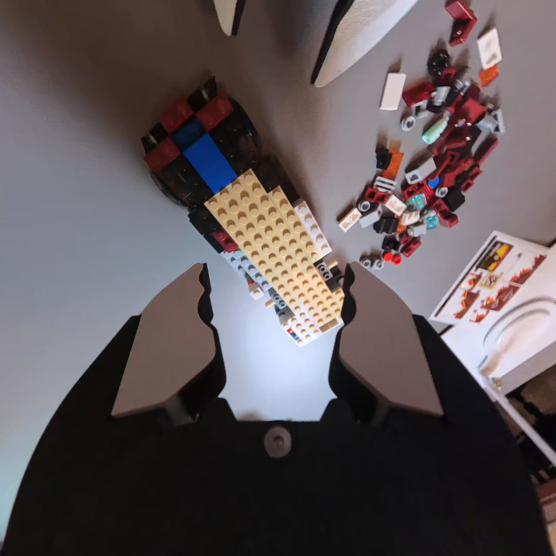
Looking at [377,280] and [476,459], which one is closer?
[476,459]

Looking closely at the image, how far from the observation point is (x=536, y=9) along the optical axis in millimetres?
128

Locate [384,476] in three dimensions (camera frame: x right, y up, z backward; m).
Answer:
(0.020, -0.038, -0.044)

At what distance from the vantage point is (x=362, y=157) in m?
0.15

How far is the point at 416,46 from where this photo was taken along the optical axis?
4.97 inches

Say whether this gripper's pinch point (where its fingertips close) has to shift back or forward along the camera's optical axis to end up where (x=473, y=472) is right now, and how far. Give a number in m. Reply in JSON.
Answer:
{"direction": "back", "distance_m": 0.096}

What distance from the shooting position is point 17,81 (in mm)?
106

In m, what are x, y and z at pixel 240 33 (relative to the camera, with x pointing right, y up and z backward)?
(-0.018, 0.117, -0.111)

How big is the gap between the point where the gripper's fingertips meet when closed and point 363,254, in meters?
0.08

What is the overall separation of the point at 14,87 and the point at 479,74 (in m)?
0.24

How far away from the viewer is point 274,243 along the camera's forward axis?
0.481 ft

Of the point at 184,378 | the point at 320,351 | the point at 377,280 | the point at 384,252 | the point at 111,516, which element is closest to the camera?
the point at 111,516

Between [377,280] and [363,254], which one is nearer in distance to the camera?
[377,280]

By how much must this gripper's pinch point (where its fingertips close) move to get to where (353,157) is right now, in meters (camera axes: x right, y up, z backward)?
(0.048, 0.069, -0.005)

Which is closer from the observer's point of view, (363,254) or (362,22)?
(362,22)

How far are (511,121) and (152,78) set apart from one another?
0.726 feet

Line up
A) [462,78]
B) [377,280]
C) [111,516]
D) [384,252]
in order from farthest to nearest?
[384,252] → [462,78] → [377,280] → [111,516]

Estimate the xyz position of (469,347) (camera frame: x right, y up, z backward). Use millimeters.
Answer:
(228, -83, -278)

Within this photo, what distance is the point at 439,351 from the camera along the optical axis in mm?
74

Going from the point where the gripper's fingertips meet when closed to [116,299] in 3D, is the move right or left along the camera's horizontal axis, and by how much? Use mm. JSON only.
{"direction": "left", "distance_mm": 117}

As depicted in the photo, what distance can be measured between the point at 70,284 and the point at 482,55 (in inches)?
11.31

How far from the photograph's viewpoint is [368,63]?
4.98 inches

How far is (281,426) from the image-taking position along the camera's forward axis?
0.05m

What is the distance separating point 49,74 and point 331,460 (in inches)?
7.23

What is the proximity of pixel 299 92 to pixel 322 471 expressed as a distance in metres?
0.16

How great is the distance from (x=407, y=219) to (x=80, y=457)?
0.20m

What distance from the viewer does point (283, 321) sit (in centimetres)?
18.5
